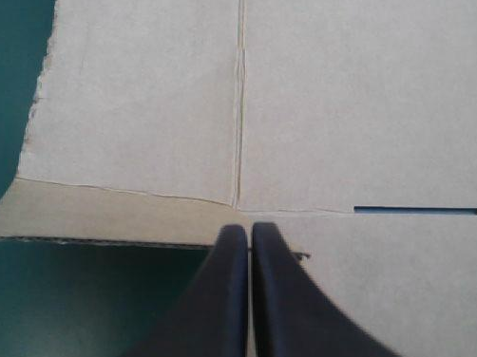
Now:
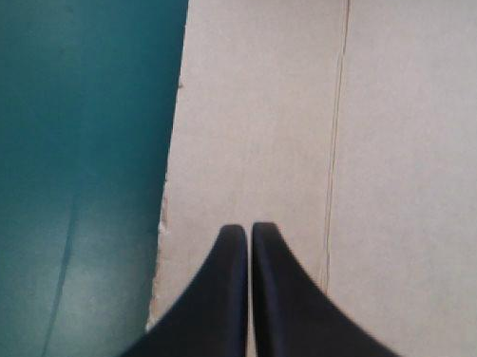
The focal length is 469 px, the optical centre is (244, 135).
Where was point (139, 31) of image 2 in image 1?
out of view
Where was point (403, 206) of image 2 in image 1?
[317, 12]
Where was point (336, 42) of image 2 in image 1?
out of view
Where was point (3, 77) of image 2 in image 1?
out of view
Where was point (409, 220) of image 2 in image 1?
[324, 23]
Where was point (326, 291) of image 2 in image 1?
[246, 92]
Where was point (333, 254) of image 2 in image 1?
[252, 60]
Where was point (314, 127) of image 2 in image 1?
out of view
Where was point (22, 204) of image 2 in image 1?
out of view
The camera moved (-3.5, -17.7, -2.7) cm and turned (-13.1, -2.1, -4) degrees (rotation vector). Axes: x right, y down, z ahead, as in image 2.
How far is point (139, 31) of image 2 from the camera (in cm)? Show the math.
In image 1: out of view, so can't triangulate
Depth: about 31.2 cm
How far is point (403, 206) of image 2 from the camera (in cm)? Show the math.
In image 1: (317, 12)
Lens distortion: small
With the camera's turn undone = (317, 12) rotated by (13.1, 2.1, 4) degrees = (356, -107)
Shift in y = -107 - 206 = -313 px
Pixels from centre = -107 - 135 = -242 px
Depth = (focal length * move down - pixels from centre * move ahead) / shift = (469 * (-17.7) - (-242) * (-2.7)) / (-313) = (-8301.3 - 653.4) / (-313) = -8954.7 / (-313) = 28.6 cm
